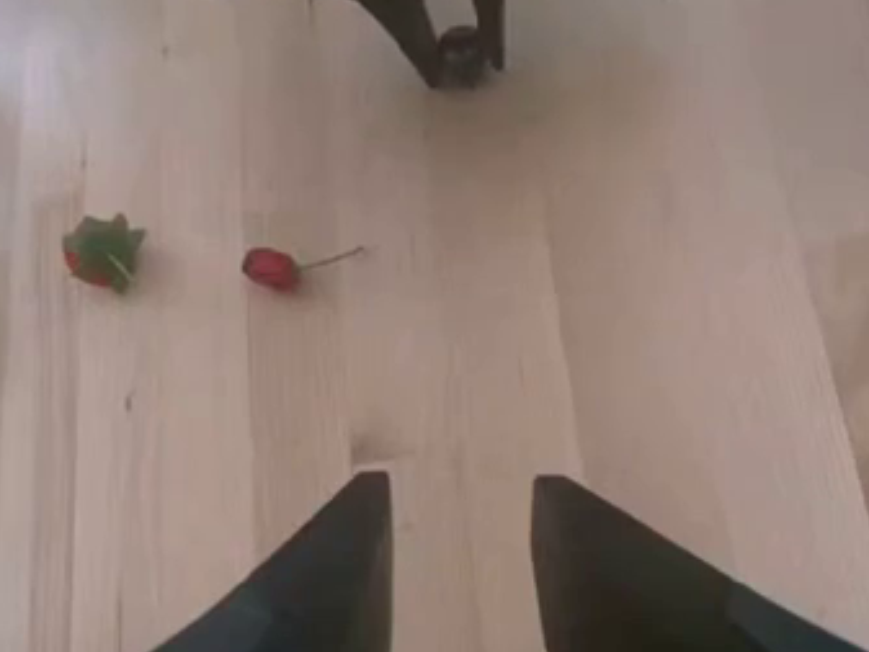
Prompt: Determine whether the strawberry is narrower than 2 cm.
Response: No

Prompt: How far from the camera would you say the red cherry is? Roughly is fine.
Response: 37 cm

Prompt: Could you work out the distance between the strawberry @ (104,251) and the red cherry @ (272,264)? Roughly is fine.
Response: 9 cm

